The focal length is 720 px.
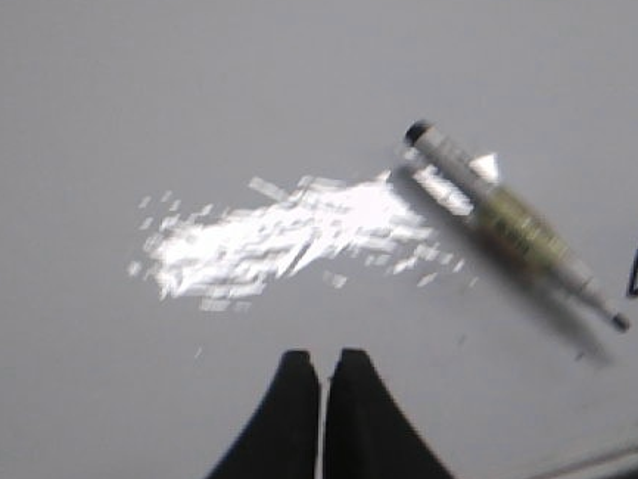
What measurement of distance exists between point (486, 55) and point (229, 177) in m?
0.167

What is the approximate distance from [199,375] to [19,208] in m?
0.106

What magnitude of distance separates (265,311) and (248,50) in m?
0.144

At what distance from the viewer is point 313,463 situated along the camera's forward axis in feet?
0.278

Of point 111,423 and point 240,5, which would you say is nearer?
point 111,423

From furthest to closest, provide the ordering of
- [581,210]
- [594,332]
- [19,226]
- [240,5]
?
[240,5], [581,210], [594,332], [19,226]

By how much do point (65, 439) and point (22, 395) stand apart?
0.024 meters

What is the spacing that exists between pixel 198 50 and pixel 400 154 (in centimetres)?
11.6

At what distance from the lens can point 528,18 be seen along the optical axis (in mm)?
420

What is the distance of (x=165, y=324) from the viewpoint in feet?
0.987

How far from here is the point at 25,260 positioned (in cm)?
30.3

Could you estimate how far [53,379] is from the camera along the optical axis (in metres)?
0.284

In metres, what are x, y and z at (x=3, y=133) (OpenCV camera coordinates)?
(-0.142, -0.048, 0.328)

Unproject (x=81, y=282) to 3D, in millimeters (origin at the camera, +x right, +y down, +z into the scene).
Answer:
(-98, 17, 303)

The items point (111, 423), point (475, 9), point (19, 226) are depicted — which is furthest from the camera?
point (475, 9)

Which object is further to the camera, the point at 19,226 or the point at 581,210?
the point at 581,210

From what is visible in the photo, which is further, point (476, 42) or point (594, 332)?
point (476, 42)

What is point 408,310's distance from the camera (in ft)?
1.054

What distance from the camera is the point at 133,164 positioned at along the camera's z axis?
332mm

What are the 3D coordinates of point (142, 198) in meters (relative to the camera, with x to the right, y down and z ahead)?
(-0.079, -0.019, 0.325)

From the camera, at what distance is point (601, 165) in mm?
378

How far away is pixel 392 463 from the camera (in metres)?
0.082

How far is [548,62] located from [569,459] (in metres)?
0.217
